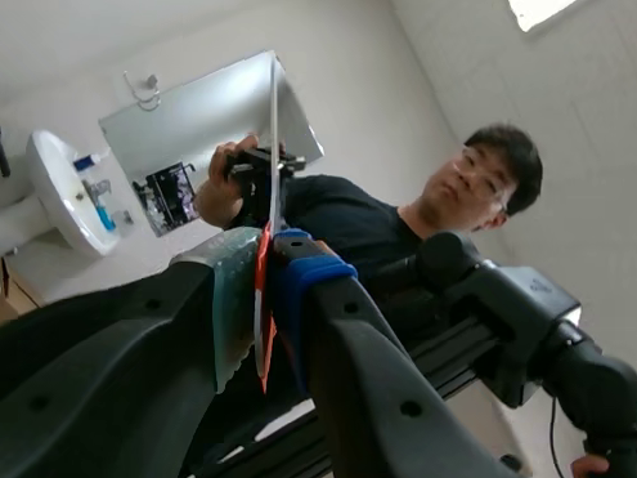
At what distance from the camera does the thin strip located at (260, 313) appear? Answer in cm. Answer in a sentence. From the viewpoint of this photo, the thin strip located at (260, 313) is 11.7 cm away.
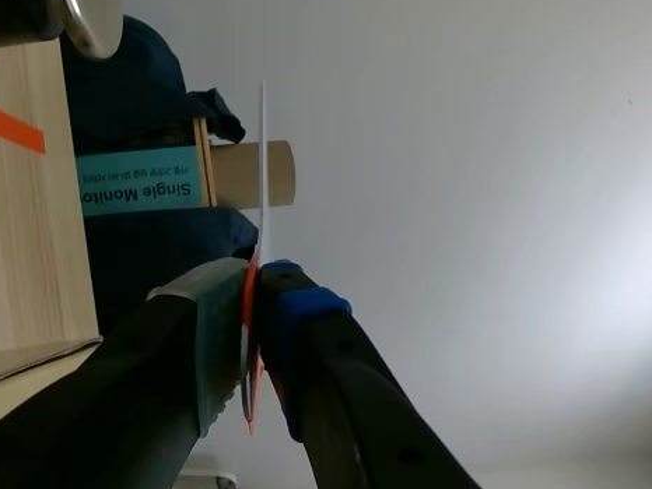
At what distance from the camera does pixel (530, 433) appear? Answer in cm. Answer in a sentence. From the viewpoint of this photo, pixel (530, 433) is 224.6 cm away.
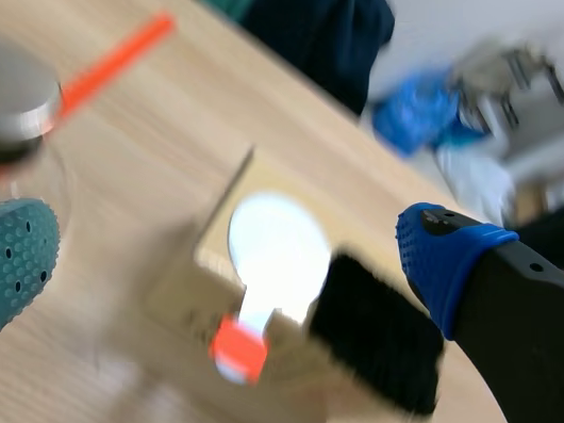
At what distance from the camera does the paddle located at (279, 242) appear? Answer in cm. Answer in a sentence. From the viewpoint of this photo, the paddle located at (279, 242) is 25.8 cm away.
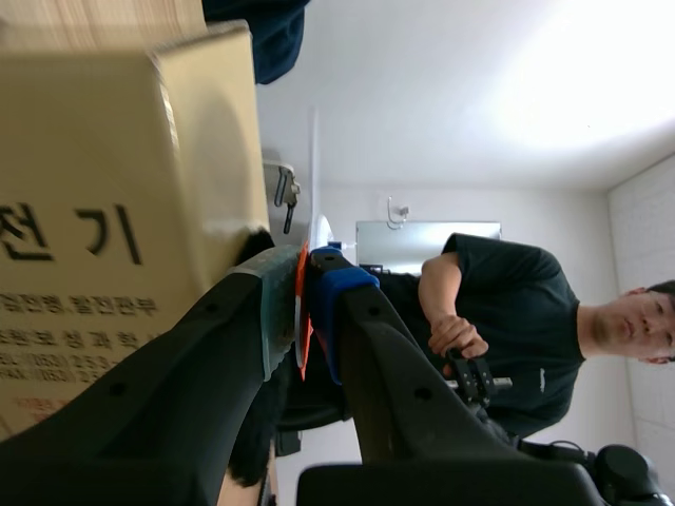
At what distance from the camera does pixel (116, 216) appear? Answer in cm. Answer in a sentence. From the viewpoint of this photo, pixel (116, 216) is 11.5 cm away.
